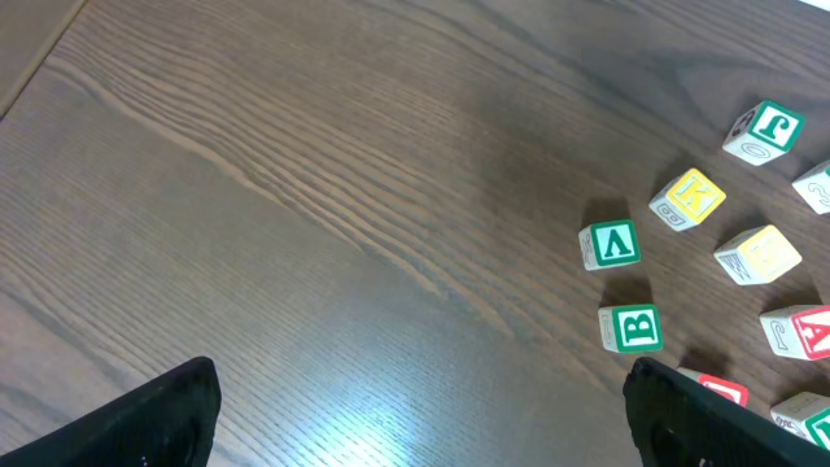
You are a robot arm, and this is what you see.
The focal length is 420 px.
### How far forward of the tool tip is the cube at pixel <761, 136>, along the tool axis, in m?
0.225 meters

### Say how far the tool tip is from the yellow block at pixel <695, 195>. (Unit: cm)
28.4 centimeters

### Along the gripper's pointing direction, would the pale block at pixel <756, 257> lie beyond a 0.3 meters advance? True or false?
false

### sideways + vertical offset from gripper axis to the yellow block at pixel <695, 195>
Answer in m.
right 0.194 meters, down 0.032 meters

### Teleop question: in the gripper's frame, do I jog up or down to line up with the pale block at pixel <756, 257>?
down

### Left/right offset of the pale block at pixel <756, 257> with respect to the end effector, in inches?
right 9.0 inches

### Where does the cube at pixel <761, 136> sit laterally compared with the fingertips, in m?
right 0.243 meters

